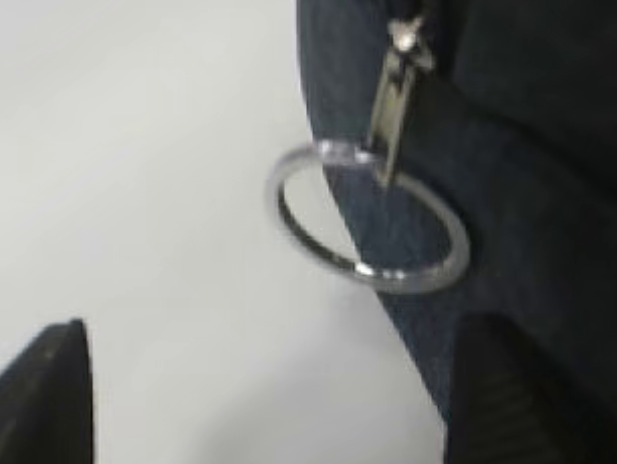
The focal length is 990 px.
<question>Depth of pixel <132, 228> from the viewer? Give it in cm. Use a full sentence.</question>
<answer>The camera sees pixel <132, 228> at a depth of 21.4 centimetres.</answer>
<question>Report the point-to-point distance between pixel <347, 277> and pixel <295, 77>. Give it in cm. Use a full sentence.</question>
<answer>The distance separating pixel <347, 277> and pixel <295, 77> is roughly 6.6 centimetres.</answer>
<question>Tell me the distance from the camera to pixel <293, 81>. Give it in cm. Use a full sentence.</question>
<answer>The camera is separated from pixel <293, 81> by 23.3 centimetres.</answer>
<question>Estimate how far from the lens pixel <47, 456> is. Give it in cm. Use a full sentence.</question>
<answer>Looking through the camera, pixel <47, 456> is about 9.8 centimetres away.</answer>
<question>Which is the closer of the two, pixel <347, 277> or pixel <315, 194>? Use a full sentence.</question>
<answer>Of pixel <347, 277> and pixel <315, 194>, the camera is closer to pixel <347, 277>.</answer>
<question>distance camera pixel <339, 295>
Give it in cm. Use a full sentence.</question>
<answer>The depth at pixel <339, 295> is 20.3 centimetres.</answer>
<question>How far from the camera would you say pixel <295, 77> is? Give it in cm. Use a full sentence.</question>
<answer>Pixel <295, 77> appears at a camera distance of 23.3 centimetres.</answer>
